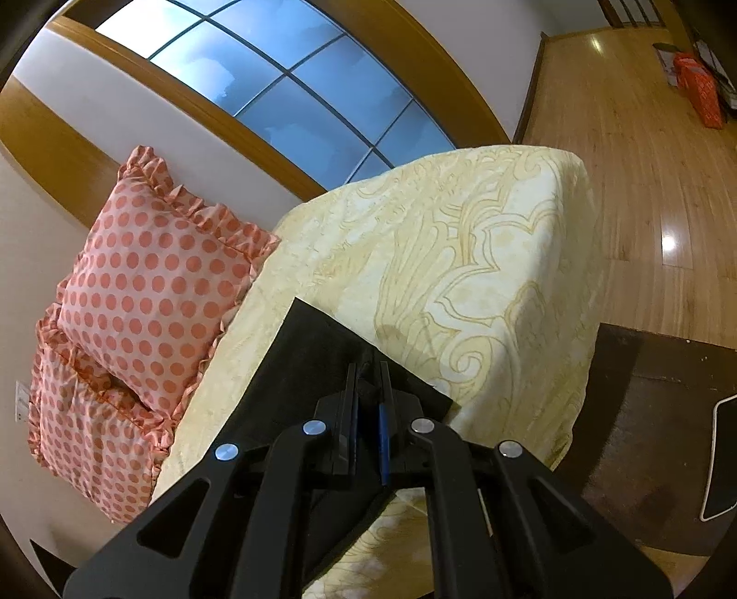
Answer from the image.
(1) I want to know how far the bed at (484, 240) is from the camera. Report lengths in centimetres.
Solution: Roughly 13.5 cm from the viewpoint.
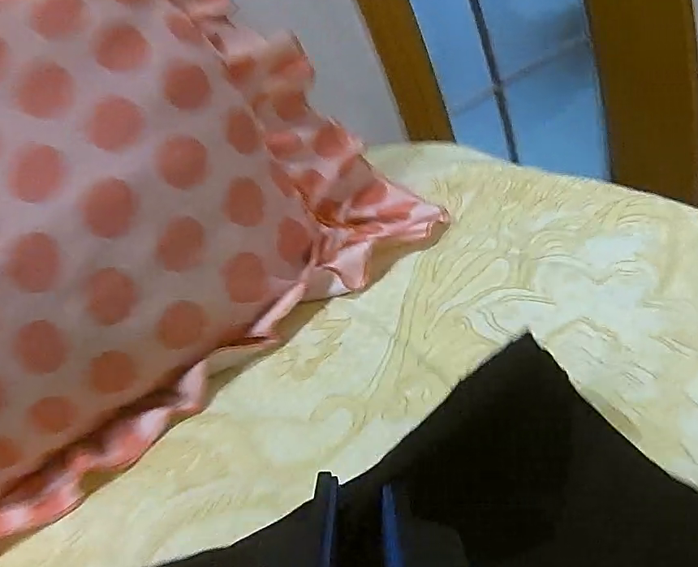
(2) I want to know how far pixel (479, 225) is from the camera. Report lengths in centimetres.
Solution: Roughly 26.9 cm from the viewpoint.
